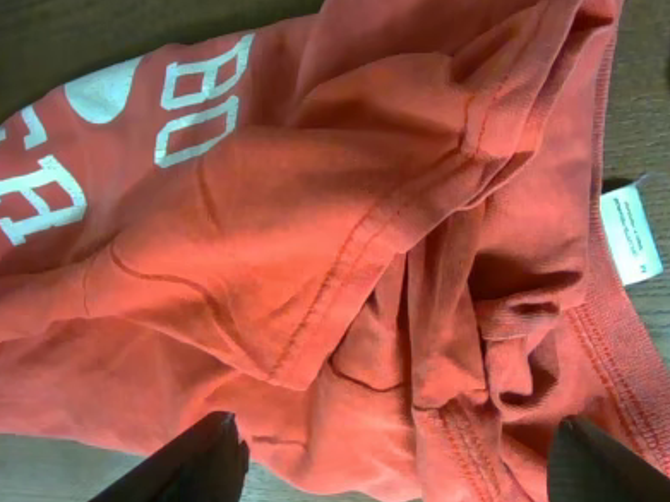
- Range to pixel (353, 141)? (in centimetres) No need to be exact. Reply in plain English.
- The distance from the camera to pixel (353, 141) is 16 centimetres.
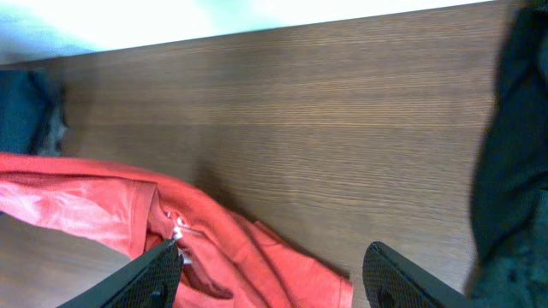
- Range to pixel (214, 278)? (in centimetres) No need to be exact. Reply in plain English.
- The distance from the camera to pixel (214, 278) is 33 centimetres.
